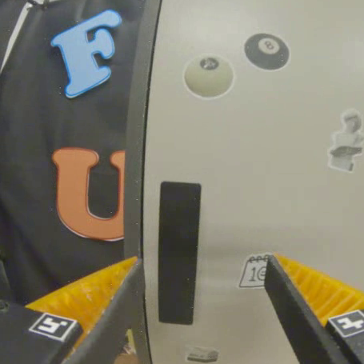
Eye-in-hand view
1. Planning a pinch grasp on the dark upright handle at (180, 253): how wide is it?
About 3.3 cm, judging by the image.
2. What depth would a depth sensor at the camera report for the door at (301, 187)?
It's about 20.7 cm away.
3. Depth of the dark upright handle at (180, 253) from the viewer?
Its depth is about 20.7 cm.
